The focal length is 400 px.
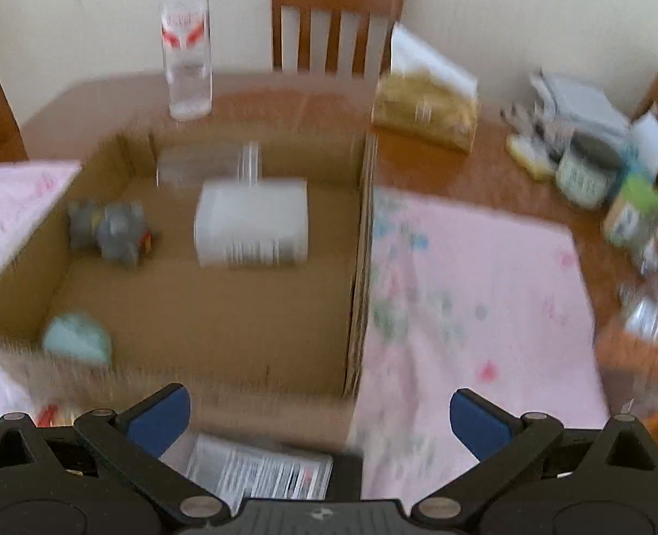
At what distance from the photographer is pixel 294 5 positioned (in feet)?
3.285

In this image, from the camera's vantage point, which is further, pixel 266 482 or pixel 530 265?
pixel 530 265

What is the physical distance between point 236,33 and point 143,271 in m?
1.150

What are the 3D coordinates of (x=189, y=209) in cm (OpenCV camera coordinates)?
(-12.7, -5.4, 35.1)

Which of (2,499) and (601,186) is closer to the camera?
(2,499)

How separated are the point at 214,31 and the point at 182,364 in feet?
4.105

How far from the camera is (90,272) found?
29.4cm

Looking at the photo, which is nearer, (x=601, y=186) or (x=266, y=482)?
(x=266, y=482)

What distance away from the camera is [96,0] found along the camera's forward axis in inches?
40.10

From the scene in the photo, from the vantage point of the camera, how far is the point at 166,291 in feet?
0.945

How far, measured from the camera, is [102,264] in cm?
29.9

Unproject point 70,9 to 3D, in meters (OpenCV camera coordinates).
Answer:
(-0.930, -0.971, 1.028)

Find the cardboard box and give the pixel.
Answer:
(360,271)

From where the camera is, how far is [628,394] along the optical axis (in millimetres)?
241

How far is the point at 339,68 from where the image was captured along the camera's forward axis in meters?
1.156

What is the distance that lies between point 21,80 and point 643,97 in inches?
97.62

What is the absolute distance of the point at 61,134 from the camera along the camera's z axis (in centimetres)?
48.2

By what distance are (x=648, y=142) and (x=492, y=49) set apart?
575 millimetres
